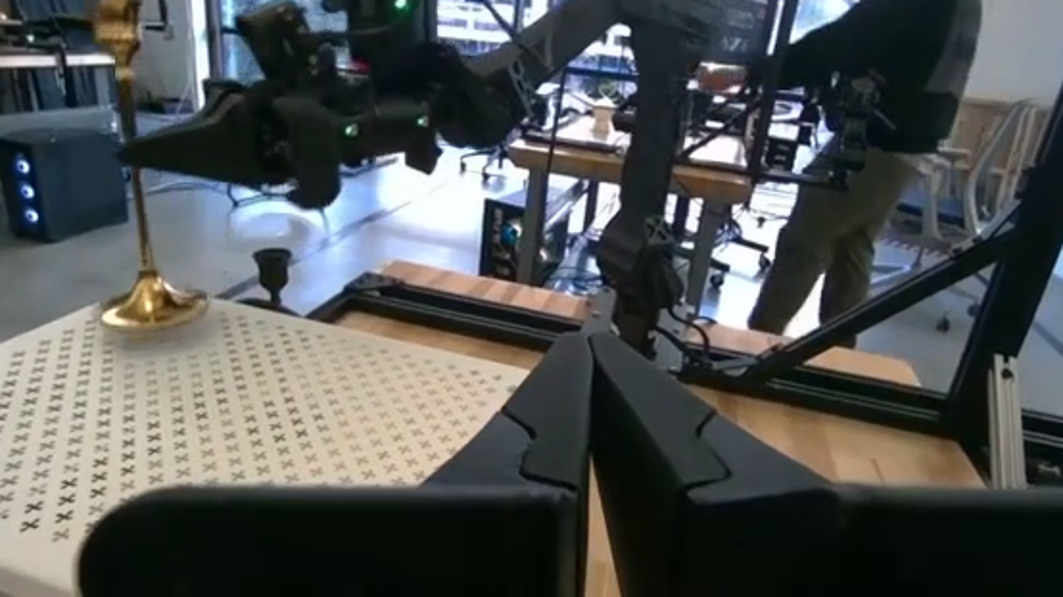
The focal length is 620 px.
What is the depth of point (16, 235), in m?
3.36
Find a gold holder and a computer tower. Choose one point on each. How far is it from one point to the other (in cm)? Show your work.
Gold holder: pixel (156, 308), depth ≈ 42.3 cm
Computer tower: pixel (58, 166), depth ≈ 331.5 cm
Difference in the image plane ≈ 236.3 cm
Depth difference = 331.5 - 42.3 = 289.2 cm
Distance = sqrt(difference in the image plane^2 + depth difference^2) = sqrt(236.3^2 + 289.2^2) = 373.5 cm
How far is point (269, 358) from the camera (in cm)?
41.8
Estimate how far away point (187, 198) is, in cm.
413.7
